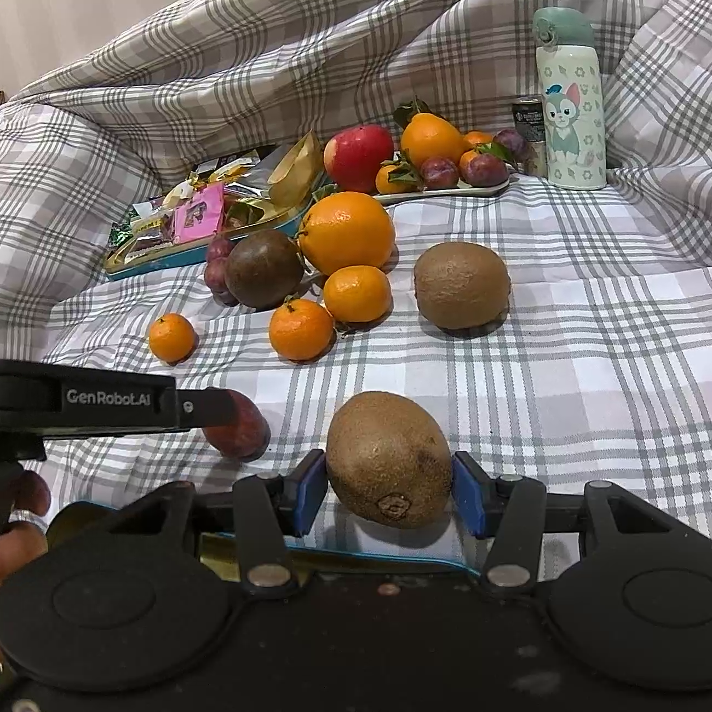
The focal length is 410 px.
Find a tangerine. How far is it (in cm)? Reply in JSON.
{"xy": [355, 292], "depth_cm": 26.2}
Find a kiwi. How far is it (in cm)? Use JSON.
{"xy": [388, 455], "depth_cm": 12.7}
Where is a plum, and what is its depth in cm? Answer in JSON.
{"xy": [440, 174], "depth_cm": 36.4}
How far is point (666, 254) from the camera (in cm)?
27.0
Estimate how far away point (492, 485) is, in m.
0.105
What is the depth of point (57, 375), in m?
0.087
